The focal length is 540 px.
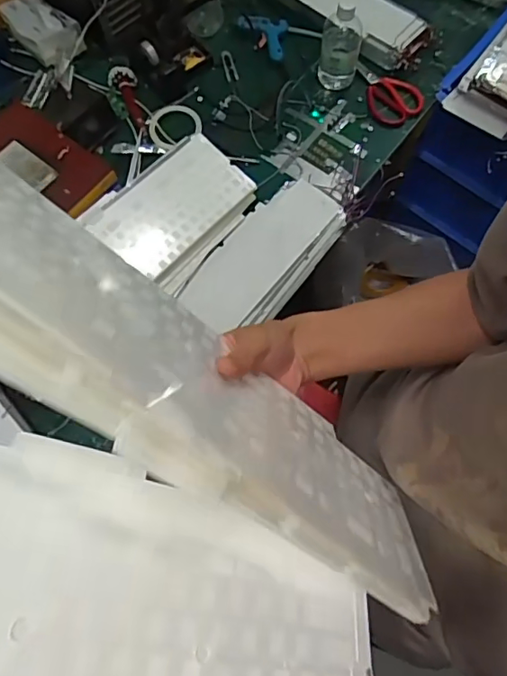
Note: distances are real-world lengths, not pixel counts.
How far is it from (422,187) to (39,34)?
2.813 ft

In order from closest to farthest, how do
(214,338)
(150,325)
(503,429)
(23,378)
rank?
(23,378) → (503,429) → (150,325) → (214,338)

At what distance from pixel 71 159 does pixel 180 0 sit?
0.508 metres

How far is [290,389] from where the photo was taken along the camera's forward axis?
1.522 ft

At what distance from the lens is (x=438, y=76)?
1006 mm

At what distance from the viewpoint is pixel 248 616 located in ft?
1.107

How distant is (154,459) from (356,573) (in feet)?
0.510

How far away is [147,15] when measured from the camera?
100.2 centimetres

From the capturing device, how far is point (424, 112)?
3.197 feet

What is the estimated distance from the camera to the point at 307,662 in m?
0.342

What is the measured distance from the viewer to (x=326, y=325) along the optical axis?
48.0cm

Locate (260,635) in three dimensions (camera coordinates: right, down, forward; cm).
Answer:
(0.5, 17.2, 33.6)

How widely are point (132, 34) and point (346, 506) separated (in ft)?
3.339

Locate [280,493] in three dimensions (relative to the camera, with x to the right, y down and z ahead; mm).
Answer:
(17, 92, 337)

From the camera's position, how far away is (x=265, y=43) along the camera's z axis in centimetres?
100.9

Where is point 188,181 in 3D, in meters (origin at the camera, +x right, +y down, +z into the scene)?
(-0.104, -0.255, 0.862)

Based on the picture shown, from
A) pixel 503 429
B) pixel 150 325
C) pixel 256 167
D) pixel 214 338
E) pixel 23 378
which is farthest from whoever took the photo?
pixel 256 167

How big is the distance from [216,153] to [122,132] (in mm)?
217

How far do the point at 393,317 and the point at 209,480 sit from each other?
0.240 metres

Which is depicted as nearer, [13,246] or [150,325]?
[13,246]

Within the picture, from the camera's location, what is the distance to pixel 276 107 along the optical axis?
0.985 meters

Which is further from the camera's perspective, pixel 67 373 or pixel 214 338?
pixel 214 338
